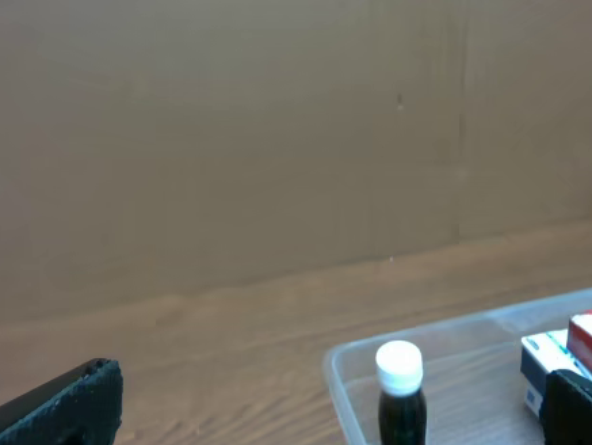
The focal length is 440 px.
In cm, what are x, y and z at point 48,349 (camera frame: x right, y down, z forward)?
(-29.4, 15.1, 54.4)

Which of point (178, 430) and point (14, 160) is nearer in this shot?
point (178, 430)

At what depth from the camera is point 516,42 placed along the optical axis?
601mm

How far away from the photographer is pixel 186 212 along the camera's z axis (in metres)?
0.598

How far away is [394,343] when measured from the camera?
0.294 metres

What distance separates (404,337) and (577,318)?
0.131m

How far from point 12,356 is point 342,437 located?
40.9 cm

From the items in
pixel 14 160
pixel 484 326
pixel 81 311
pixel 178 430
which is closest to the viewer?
pixel 484 326

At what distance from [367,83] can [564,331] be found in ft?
1.271

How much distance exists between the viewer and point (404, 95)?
59.8 cm

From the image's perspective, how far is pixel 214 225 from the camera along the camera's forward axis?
0.612 m

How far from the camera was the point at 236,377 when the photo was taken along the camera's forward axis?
1.488ft

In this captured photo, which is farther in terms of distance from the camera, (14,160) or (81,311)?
(81,311)

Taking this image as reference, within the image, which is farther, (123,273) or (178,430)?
(123,273)

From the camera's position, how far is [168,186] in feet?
1.915

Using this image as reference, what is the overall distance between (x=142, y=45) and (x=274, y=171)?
0.214 meters

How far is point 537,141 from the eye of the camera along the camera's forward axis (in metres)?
0.658

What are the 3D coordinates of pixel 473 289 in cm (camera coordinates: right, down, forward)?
(23.3, 8.8, 55.8)

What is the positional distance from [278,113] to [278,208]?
0.129 meters

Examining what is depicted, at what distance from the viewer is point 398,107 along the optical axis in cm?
60.3

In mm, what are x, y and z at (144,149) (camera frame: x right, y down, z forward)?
(-187, -90, 563)

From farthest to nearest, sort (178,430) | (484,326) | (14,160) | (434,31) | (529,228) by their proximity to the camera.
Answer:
(529,228)
(434,31)
(14,160)
(178,430)
(484,326)

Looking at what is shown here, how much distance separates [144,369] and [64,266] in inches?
8.00
